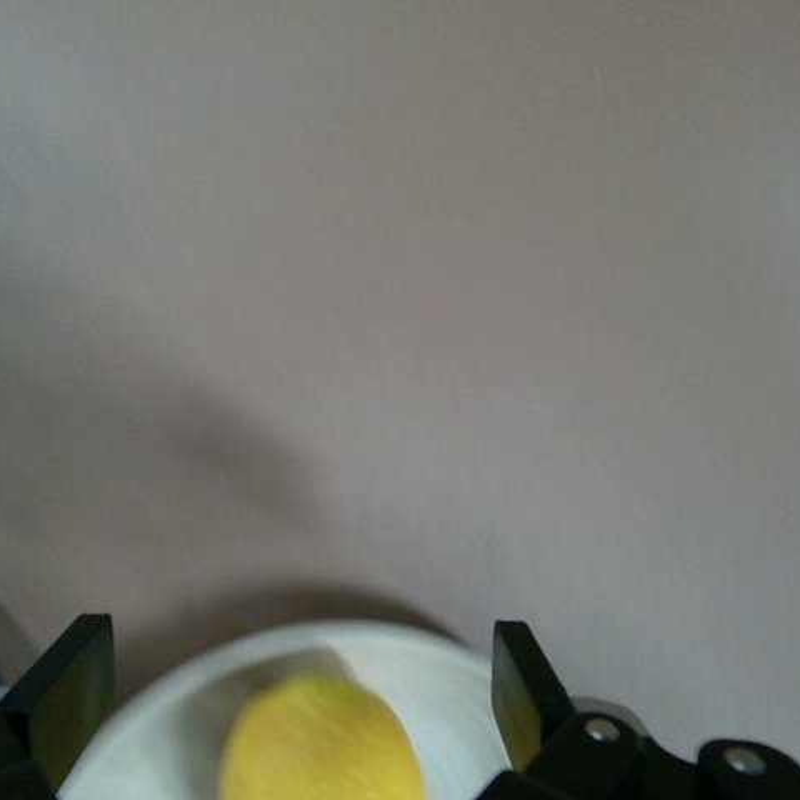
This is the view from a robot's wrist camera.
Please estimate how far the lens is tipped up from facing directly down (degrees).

17°

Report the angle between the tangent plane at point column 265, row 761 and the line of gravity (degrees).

35°

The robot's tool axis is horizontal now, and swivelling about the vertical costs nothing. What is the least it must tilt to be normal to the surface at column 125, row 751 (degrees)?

63°

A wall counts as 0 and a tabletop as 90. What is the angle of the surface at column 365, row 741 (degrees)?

43°

